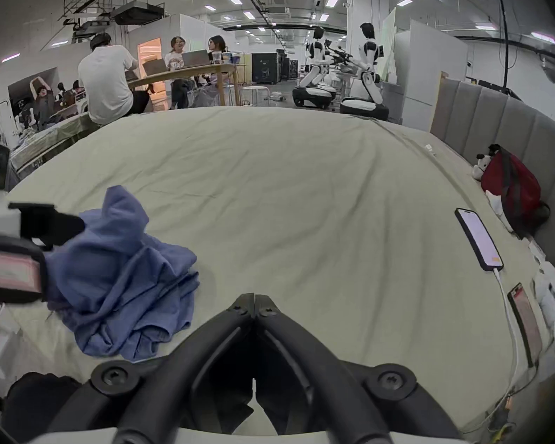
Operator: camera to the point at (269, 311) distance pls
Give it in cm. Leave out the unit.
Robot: 8.8
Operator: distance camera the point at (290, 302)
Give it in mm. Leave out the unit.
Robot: 195
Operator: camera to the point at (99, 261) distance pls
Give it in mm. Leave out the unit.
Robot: 127
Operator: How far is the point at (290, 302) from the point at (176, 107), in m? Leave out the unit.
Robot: 2.914
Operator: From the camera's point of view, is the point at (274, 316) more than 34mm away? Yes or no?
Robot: yes
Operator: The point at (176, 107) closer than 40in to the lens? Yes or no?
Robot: no
